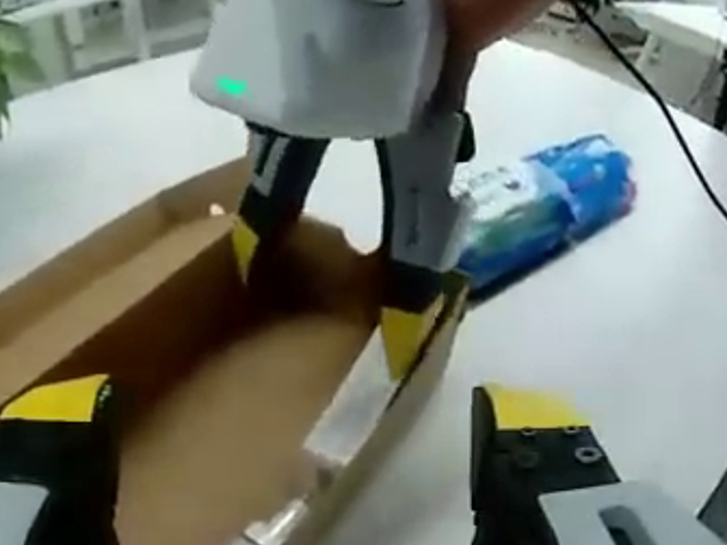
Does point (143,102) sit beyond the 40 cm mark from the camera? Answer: yes
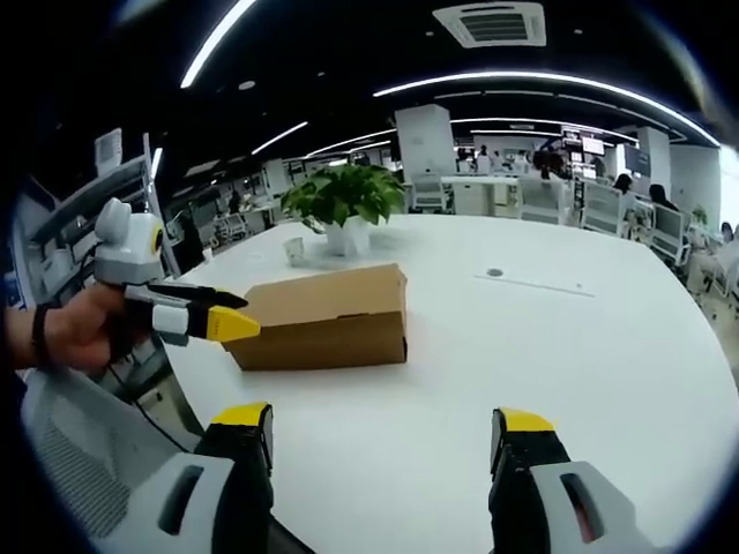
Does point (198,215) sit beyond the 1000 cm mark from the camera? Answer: no
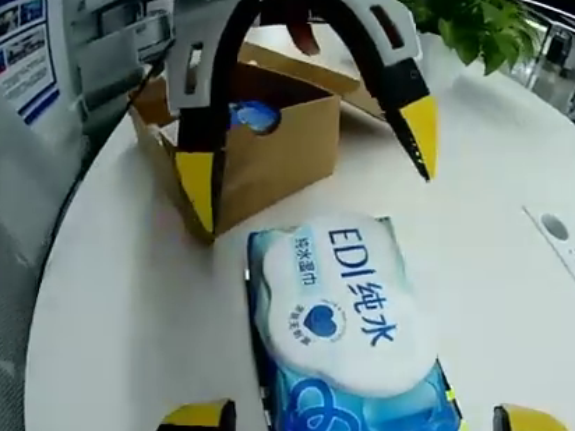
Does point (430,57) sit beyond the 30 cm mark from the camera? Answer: yes
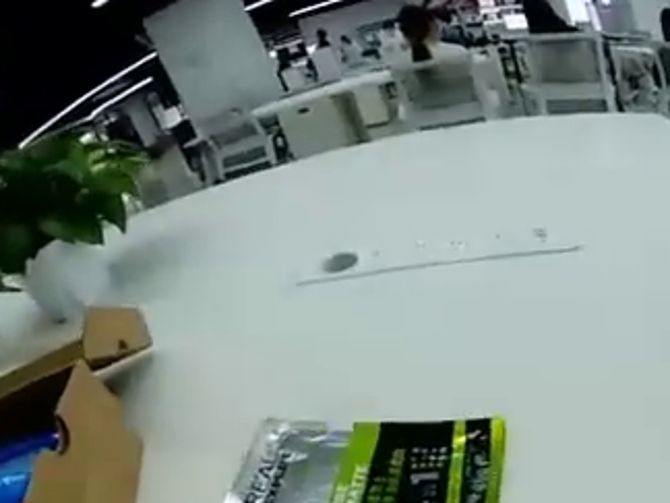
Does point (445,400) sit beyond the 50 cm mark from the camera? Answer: no
